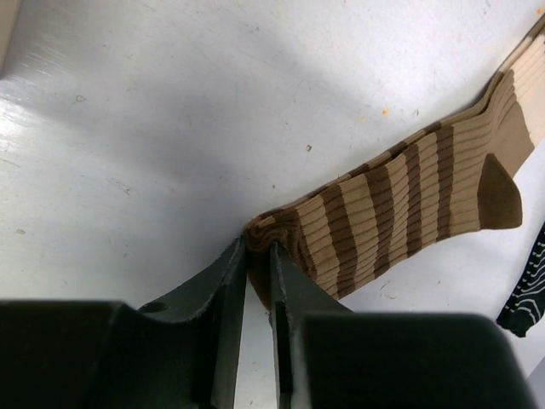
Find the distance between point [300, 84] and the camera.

13.2 centimetres.

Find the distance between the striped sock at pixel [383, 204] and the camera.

17.3 centimetres.

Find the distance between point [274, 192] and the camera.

14.9 centimetres.

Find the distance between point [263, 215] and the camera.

15.1 centimetres.

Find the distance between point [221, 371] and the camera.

8.1 centimetres.

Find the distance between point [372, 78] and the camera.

14.6 centimetres.

